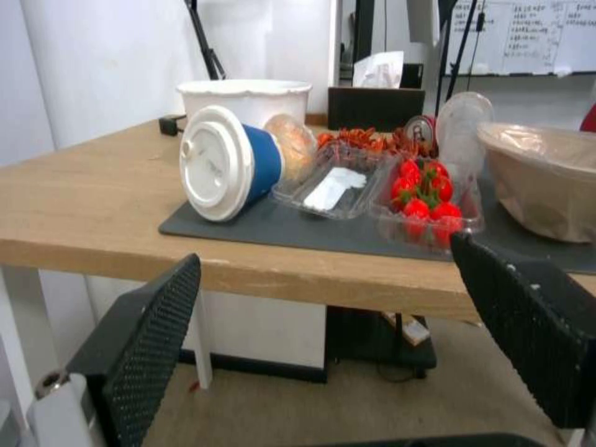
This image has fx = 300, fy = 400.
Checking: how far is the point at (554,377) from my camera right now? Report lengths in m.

0.07 meters

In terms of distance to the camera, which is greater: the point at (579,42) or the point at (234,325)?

the point at (579,42)

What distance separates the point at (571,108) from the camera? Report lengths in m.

2.56 meters

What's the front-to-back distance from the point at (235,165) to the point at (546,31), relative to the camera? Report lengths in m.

1.91 meters

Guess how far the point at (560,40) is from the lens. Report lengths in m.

2.20 meters

